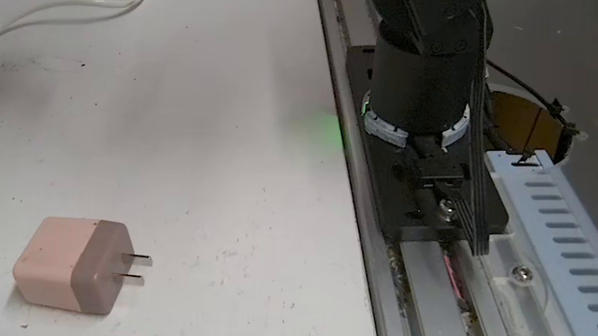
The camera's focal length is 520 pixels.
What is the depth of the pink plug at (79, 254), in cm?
24.9
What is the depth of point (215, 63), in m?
0.428
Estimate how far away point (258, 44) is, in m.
0.448
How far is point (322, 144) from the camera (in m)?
0.354
